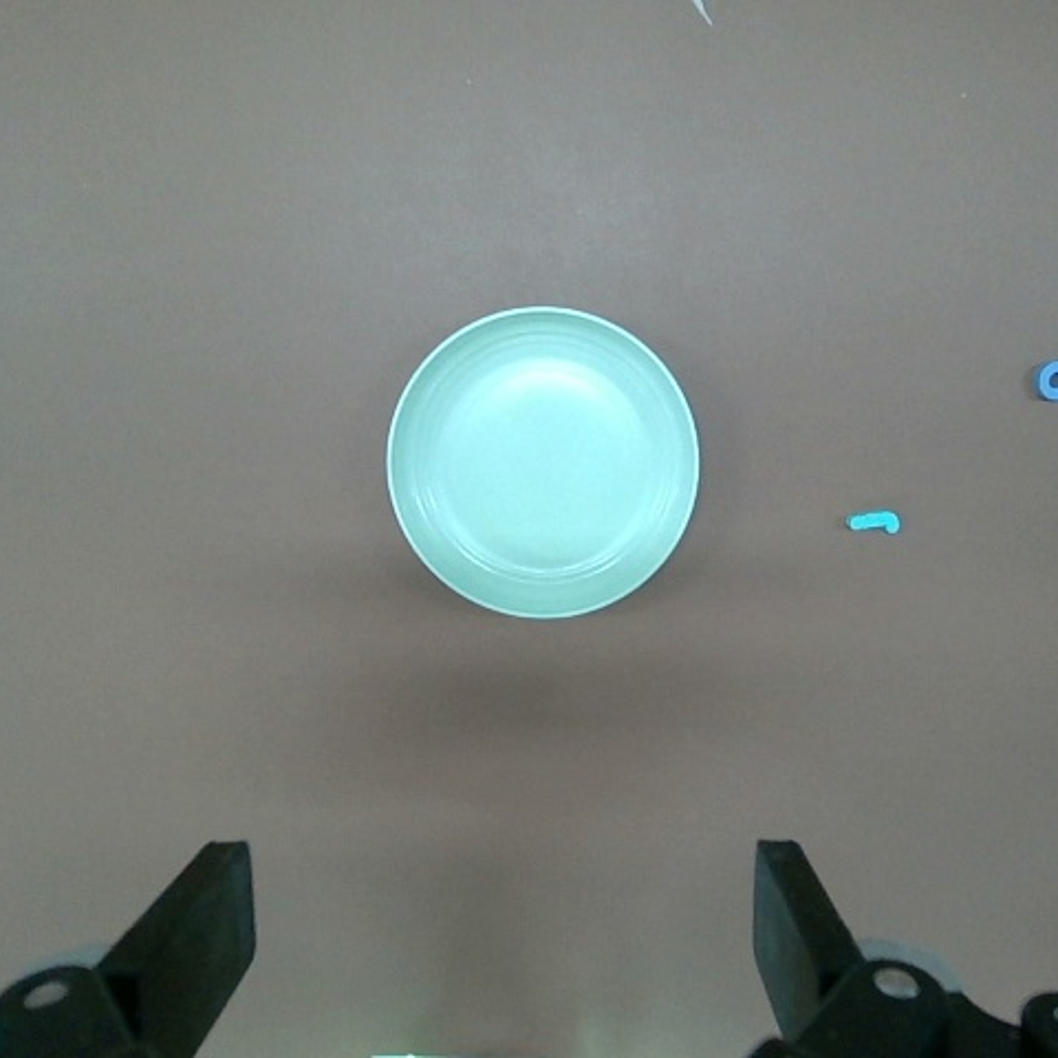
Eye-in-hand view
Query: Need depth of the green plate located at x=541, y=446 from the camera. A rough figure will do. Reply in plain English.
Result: It's about 557mm away.
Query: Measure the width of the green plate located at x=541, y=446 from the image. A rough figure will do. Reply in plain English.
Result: Around 194mm, I'd say.
